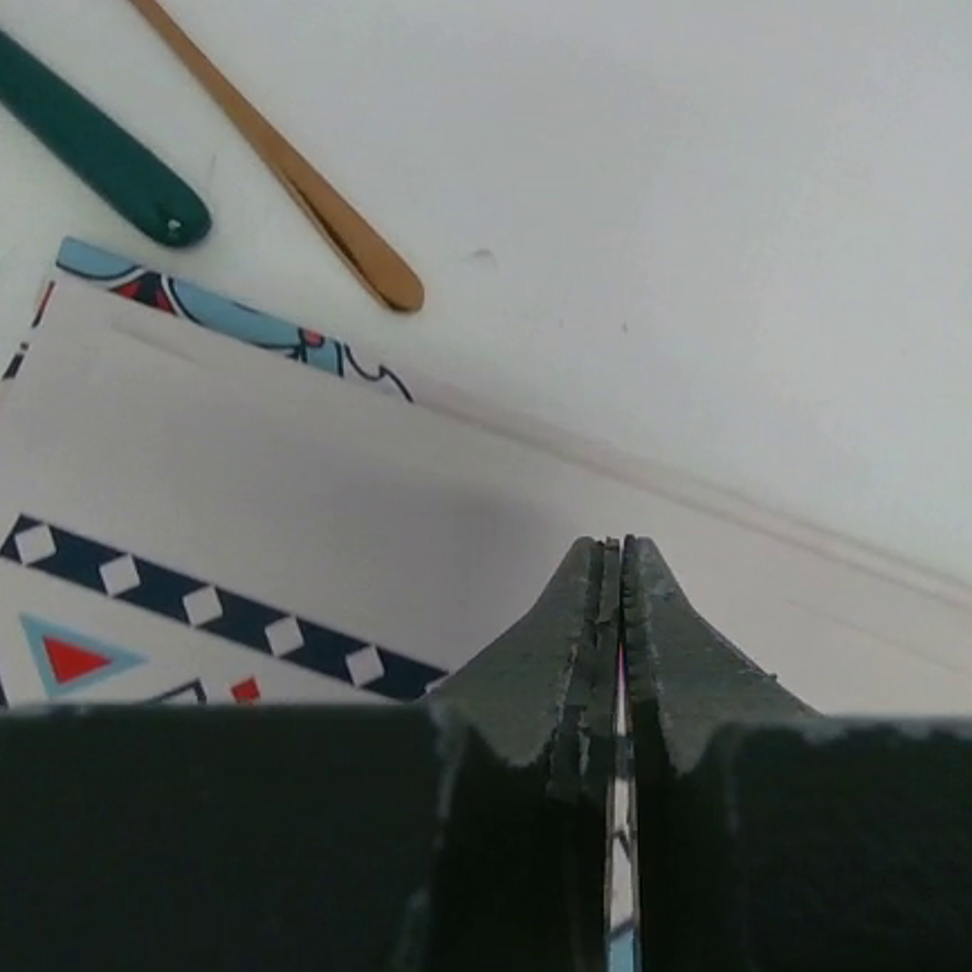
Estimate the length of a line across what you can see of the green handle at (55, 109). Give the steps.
Real span ~ 1.3 cm
Endpoints: (34, 133), (73, 90)
Apparent span = sqrt((73 - 34)**2 + (133 - 90)**2) = 58 px
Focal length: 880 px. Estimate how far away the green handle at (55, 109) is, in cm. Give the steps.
Depth = focal length * real span / apparent span = 880 * 1.3 / 58 = 19.7 cm
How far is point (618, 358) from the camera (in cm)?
22.1
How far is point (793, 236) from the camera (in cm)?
23.9
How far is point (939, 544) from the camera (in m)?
0.23
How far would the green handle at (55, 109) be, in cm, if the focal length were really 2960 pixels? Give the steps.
Depth = focal length * real span / apparent span = 2960 * 1.3 / 58 = 66.3 cm
